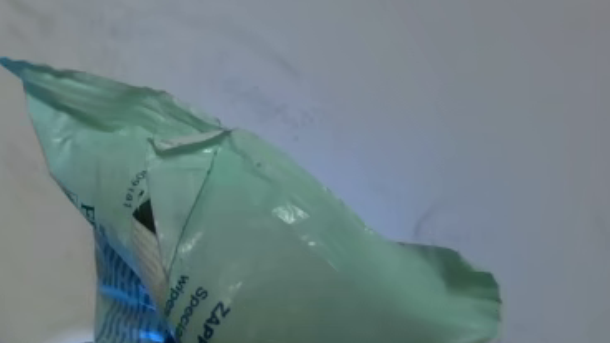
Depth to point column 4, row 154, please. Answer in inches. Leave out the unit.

8.2

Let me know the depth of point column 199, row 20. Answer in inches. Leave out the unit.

7.2

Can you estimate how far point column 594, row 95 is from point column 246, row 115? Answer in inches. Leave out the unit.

4.2

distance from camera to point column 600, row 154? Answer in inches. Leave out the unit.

6.7

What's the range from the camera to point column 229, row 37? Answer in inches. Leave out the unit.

7.1

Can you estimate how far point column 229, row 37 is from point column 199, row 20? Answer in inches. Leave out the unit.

0.5

